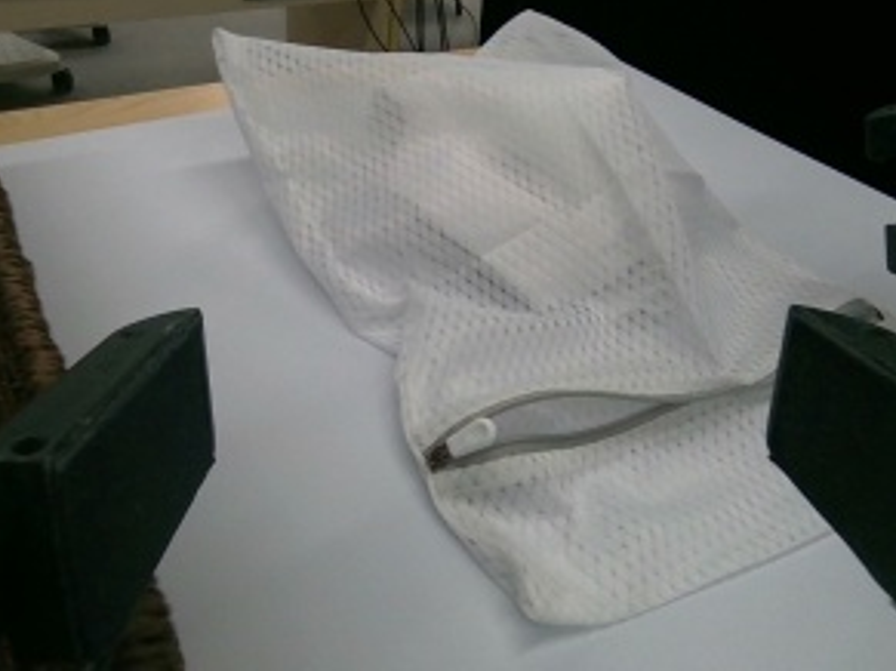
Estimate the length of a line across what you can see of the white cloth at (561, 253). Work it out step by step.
Real size ≈ 27.3 cm
Edges: (453, 58), (736, 570)
Apparent size = √((736 - 453)² + (570 - 58)²) = 585 px
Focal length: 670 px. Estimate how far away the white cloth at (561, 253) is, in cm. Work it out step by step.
Distance = focal length × real size / apparent size = 670 × 27.3 / 585 = 31.3 cm
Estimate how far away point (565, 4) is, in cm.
136.8
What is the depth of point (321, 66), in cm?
35.9
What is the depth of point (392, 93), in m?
0.35
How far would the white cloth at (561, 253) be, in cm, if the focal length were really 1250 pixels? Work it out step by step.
Distance = focal length × real size / apparent size = 1250 × 27.3 / 585 = 58.3 cm
